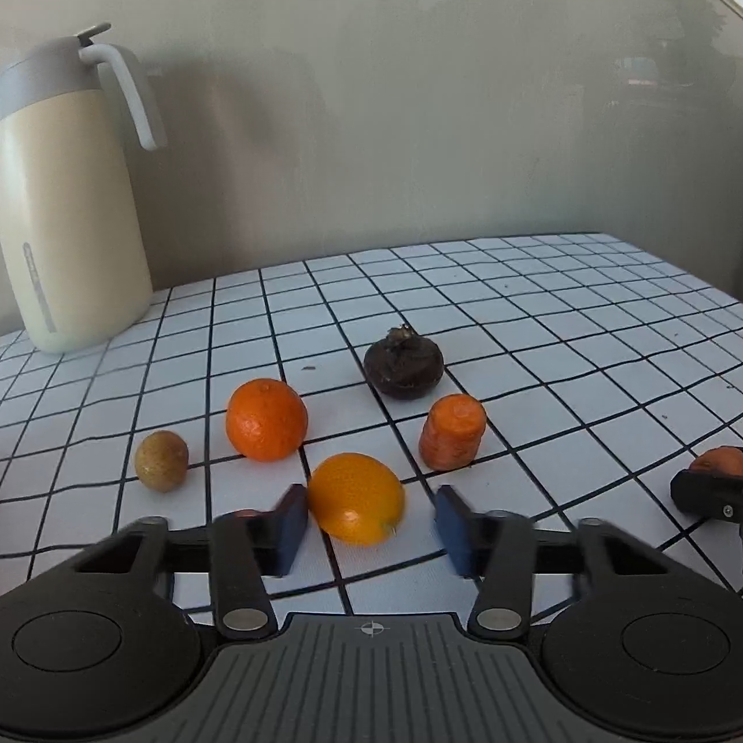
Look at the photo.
Is it untrue that the orange at (355,493) is not left of the cream thermos jug at (66,217)? No
Suppose someone stood far beyond both objects, looking straight back toward the camera. Which would be nearer to them, the cream thermos jug at (66,217) or the orange at (355,493)? The cream thermos jug
If a robot used the cream thermos jug at (66,217)'s position as its estimate of where the orange at (355,493) is, which way would that estimate be off in the image, left or right? Left
Comparing closeness to the camera, which of these claims is accurate: the orange at (355,493) is nearer or the cream thermos jug at (66,217) is nearer? The orange is nearer
If the image is covered over from the top downward, is the orange at (355,493) hidden before the cream thermos jug at (66,217)? No
